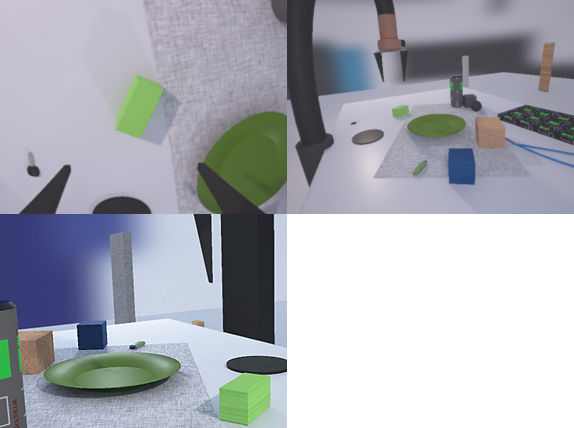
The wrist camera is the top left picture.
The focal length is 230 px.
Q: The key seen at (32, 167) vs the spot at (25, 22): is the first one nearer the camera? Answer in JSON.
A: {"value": false}
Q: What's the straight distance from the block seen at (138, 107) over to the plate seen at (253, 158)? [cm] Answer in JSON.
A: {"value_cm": 20.7}
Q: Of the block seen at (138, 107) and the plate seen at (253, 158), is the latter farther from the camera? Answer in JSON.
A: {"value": true}
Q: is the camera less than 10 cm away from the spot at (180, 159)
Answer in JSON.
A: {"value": false}
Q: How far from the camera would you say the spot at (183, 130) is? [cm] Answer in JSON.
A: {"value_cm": 29.1}
